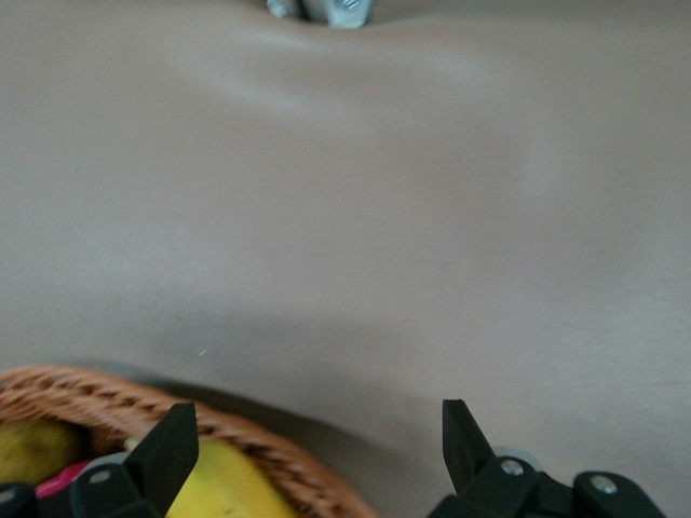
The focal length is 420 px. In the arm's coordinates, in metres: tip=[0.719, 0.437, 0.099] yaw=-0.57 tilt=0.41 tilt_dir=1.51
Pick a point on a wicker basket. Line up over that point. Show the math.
Wicker basket: at (119, 409)
Going straight down, the gripper lands at: (361, 394)
Error right in the picture ≈ -0.119 m
Error up in the picture ≈ -0.003 m
Picture right, in the arm's axes = (cos(yaw), sin(yaw)) = (cos(-0.57), sin(-0.57)) = (0.842, -0.540)
Picture up, in the arm's axes = (-sin(yaw), cos(yaw)) = (0.540, 0.842)
Move = error right × picture right + error up × picture up = -0.119 × (0.842, -0.540) + (-0.003) × (0.540, 0.842) = (-0.102, 0.062) m
Target = tip + move = (0.719, 0.437) + (-0.102, 0.062) = (0.617, 0.499) m
Distance to move = √((-0.102)² + 0.062²) = 0.119 m
Lined up already (within 0.02 m)? 0.119 ≥ 0.02, so no
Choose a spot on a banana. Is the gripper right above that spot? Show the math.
Banana: at (224, 486)
Going straight down, the gripper lands at: (361, 394)
Error right in the picture ≈ -0.044 m
Error up in the picture ≈ -0.030 m
Picture right, in the arm's axes = (cos(yaw), sin(yaw)) = (cos(-0.57), sin(-0.57)) = (0.842, -0.540)
Picture up, in the arm's axes = (-sin(yaw), cos(yaw)) = (0.540, 0.842)
Move = error right × picture right + error up × picture up = -0.044 × (0.842, -0.540) + (-0.030) × (0.540, 0.842) = (-0.053, -0.001) m
Target = tip + move = (0.719, 0.437) + (-0.053, -0.001) = (0.666, 0.436) m
Distance to move = √((-0.053)² + (-0.001)²) = 0.053 m
Lined up (within 0.02 m)? 0.053 ≥ 0.02, so no
